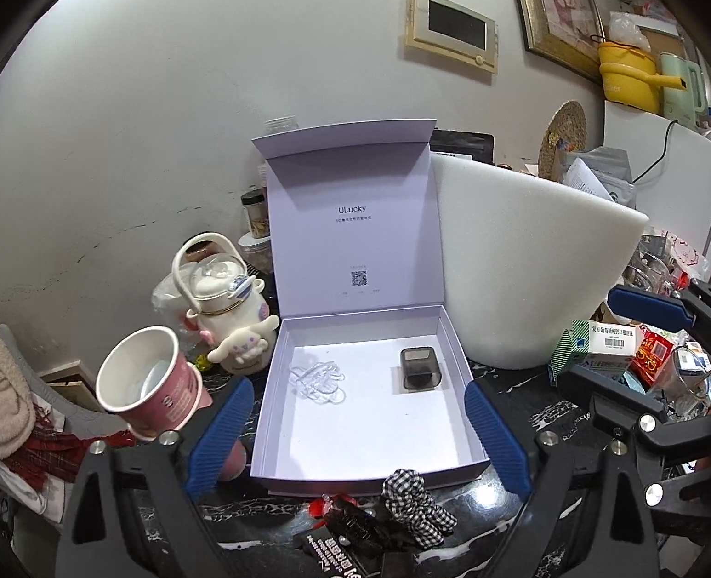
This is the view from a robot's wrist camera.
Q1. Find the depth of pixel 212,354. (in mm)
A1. Pixel 212,354 sits 299 mm from the camera.

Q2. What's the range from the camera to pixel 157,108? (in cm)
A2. The z-distance from the camera to pixel 157,108 is 34.3 cm.

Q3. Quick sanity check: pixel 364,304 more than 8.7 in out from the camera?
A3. Yes

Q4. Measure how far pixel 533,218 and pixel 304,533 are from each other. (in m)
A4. Pixel 304,533 lies at a distance from pixel 533,218 of about 0.370 m.

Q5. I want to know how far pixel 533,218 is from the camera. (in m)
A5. In this image, the depth of pixel 533,218 is roughly 0.231 m.

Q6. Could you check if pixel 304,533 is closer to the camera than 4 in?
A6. No

